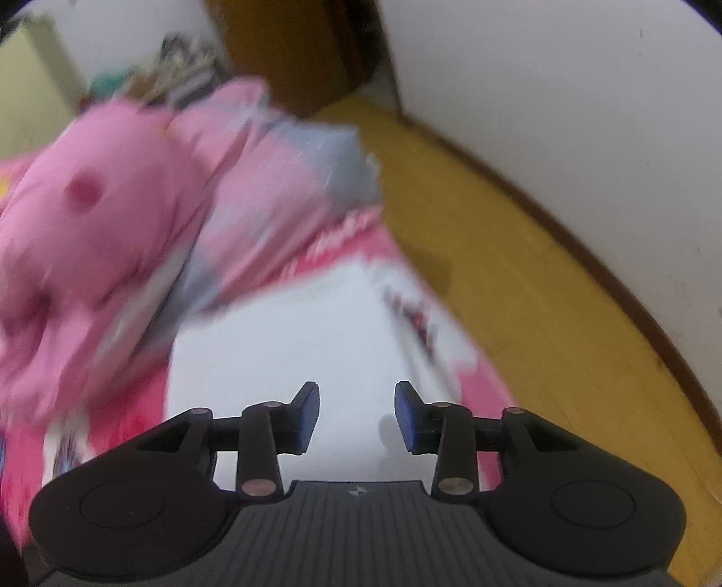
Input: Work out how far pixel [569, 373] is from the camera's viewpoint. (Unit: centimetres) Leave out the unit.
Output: 80.0
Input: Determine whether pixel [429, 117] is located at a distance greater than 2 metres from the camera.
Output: no
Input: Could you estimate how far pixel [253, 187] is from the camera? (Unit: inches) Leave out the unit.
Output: 18.0
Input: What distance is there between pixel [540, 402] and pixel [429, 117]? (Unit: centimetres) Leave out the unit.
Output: 125.1
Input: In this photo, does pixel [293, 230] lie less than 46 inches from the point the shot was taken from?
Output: yes
